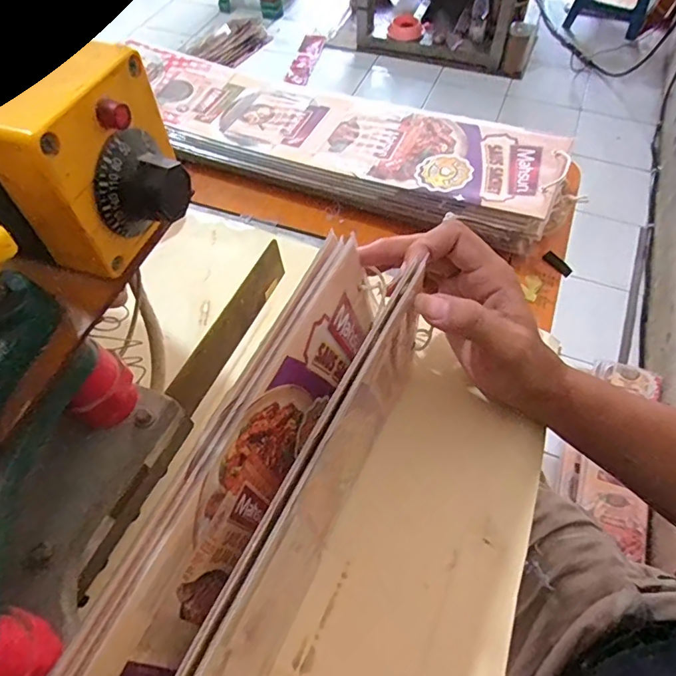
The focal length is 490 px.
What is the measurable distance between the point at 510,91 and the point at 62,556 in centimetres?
265.8

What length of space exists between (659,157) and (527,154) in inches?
76.35

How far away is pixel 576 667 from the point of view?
16.19 inches

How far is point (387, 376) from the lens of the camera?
329mm

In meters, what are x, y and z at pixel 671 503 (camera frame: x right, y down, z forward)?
(0.249, 0.123, 0.367)

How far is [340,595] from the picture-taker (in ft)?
1.051

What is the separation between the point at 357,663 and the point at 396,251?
26.5cm

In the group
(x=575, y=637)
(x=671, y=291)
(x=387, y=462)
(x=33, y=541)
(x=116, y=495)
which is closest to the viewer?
(x=33, y=541)

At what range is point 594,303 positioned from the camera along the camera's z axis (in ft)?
5.243

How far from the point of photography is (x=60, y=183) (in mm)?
189

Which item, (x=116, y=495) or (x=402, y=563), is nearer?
(x=116, y=495)

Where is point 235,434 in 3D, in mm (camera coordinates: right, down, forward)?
(-54, 51, 257)

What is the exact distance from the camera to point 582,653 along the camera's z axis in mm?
418

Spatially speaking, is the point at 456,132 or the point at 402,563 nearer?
the point at 402,563

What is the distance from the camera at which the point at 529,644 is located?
0.436m

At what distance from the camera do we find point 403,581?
32.3 cm

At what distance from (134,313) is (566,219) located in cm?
41.0

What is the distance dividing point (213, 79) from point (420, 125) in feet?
0.850

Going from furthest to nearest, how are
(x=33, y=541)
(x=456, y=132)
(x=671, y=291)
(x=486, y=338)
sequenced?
(x=671, y=291) → (x=456, y=132) → (x=486, y=338) → (x=33, y=541)

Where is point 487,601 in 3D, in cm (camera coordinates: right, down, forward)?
(9.7, 17.1, 32.0)

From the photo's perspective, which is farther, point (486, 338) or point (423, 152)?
point (423, 152)

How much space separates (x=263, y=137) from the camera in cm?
52.6

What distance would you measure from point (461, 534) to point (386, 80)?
276.1 cm
